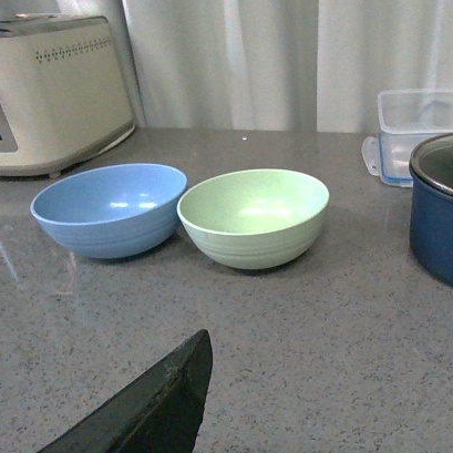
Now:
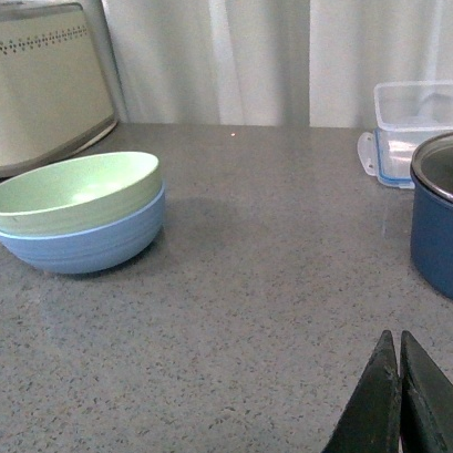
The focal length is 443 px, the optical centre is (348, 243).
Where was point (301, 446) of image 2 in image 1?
[311, 401]
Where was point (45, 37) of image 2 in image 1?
[75, 47]
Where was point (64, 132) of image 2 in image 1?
[89, 134]
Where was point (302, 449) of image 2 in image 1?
[312, 403]
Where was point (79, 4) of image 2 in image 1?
[104, 18]
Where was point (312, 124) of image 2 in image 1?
[319, 129]
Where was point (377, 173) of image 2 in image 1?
[379, 173]
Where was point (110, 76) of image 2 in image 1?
[130, 84]
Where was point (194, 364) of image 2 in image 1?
[215, 335]
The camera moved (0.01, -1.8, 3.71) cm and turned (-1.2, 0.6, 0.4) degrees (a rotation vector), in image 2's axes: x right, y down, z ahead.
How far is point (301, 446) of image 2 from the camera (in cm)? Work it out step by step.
In image 1: (311, 401)
Lens distortion: small
Without the rotation = (311, 401) rotated by (1.2, -0.6, -0.4) degrees = (308, 391)
Parallax in y = 391 − 446 = -55 px
Pixels from centre = 391 − 243 = 148 px
Depth = (focal length × move down − pixels from centre × move ahead) / parallax = (443 × (-1.8) − 148 × 3.71) / (-55) = (-797.4 − 549.08) / (-55) = -1346.48 / (-55) = 24.5 cm
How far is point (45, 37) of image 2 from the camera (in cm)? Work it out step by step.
In image 1: (75, 47)
Lens distortion: small
Without the rotation = (75, 47) rotated by (1.2, -0.6, -0.4) degrees = (64, 36)
Parallax in x = 64 − 45 = 19 px
Pixels from centre = 64 − 348 = -284 px
Depth = (focal length × move right − pixels from centre × move ahead) / parallax = (443 × 0.01 − (-284) × 3.71) / 19 = (4.43 − (-1053.64)) / 19 = 1058.07 / 19 = 55.7 cm
